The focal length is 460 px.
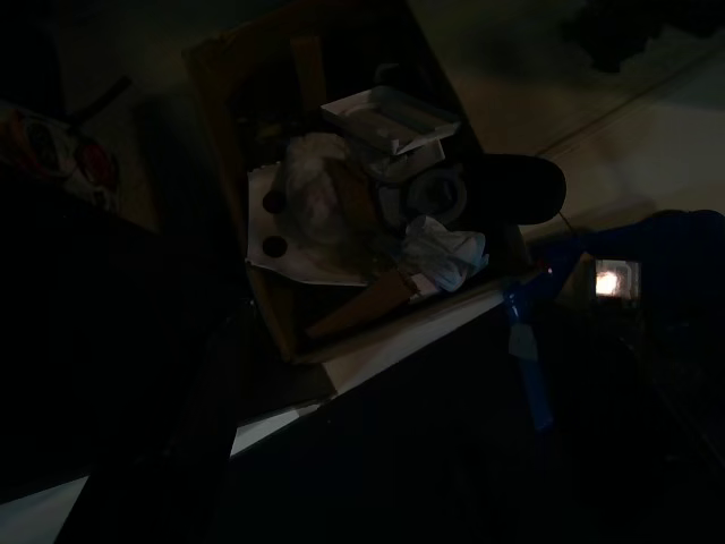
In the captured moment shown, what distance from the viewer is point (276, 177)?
0.534 meters

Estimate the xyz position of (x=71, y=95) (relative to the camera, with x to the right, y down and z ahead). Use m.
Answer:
(-0.506, -0.313, 0.801)

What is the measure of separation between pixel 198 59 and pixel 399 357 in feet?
1.548

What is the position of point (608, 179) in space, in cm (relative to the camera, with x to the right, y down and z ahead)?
(34.7, -13.1, 63.1)

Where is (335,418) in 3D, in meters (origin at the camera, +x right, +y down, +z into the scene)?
(-0.035, 0.205, 0.649)

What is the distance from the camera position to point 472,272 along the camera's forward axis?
496mm

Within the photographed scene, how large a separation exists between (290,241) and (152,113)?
0.435 metres

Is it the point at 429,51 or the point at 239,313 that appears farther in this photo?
the point at 429,51

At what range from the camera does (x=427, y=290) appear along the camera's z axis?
50.1cm

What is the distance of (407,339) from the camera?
0.643 metres

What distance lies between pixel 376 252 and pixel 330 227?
0.182 ft

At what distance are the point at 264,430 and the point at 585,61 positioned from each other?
0.695 m

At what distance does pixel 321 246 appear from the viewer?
0.511 metres

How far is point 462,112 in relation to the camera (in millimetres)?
514

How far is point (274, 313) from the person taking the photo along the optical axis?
494mm

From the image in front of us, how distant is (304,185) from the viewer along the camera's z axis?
50.2cm

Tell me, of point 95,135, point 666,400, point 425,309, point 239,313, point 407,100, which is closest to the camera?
point 666,400

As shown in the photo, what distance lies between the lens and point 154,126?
0.765 m

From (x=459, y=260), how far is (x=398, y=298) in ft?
0.253

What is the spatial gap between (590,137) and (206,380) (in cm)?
70.3

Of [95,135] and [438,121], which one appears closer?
[438,121]

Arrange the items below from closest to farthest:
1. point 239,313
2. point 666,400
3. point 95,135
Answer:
point 666,400 → point 239,313 → point 95,135
